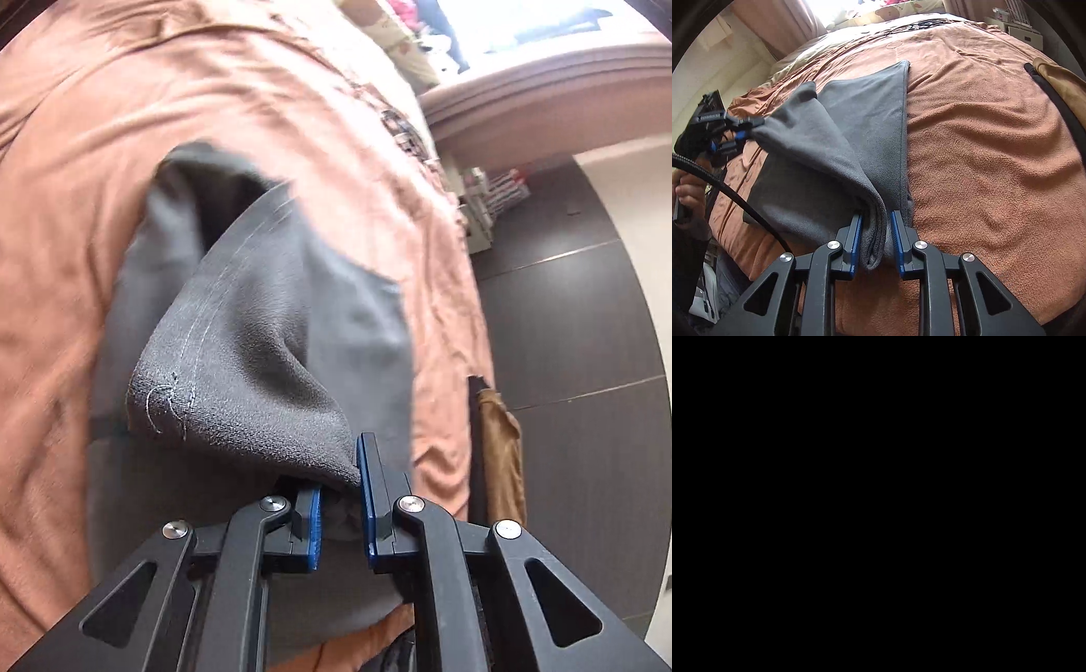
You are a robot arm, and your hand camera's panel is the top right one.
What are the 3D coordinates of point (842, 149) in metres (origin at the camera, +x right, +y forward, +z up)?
(-0.036, 0.159, 0.027)

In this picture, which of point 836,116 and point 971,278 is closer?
point 971,278

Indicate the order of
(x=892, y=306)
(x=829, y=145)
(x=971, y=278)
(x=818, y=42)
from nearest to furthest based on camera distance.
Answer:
(x=971, y=278) < (x=892, y=306) < (x=829, y=145) < (x=818, y=42)

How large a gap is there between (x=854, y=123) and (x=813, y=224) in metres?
0.154

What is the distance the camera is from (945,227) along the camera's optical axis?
134 mm

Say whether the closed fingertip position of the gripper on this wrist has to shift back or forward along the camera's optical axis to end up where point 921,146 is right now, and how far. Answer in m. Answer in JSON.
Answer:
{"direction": "forward", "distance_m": 0.055}

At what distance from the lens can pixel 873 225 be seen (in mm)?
124

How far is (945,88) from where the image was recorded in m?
0.224

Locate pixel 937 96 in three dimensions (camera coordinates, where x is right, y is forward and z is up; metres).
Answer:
(0.090, 0.219, 0.122)

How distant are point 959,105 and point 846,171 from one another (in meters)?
0.172

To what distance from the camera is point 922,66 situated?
0.295 m

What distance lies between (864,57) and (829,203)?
547 mm

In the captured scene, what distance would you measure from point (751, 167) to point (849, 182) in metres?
0.425

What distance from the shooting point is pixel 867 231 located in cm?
12.3

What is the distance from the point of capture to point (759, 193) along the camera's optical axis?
223mm

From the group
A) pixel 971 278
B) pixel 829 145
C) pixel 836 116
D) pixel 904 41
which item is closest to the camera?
pixel 971 278

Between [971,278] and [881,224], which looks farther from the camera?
[881,224]

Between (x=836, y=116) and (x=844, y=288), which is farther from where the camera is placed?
(x=836, y=116)

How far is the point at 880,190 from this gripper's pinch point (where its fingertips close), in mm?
31

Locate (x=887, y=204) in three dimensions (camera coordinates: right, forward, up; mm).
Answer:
(8, 142, -24)

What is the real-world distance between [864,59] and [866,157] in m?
0.473

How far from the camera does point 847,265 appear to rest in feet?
0.232

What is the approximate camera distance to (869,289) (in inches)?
4.98

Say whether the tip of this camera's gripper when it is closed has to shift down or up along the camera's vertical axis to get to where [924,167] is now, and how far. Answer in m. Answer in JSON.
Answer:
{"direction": "up", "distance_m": 0.047}

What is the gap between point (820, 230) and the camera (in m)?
0.153

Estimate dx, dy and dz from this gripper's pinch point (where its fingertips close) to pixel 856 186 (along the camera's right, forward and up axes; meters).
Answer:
(-0.019, 0.001, 0.029)

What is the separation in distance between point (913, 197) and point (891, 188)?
1.07 inches
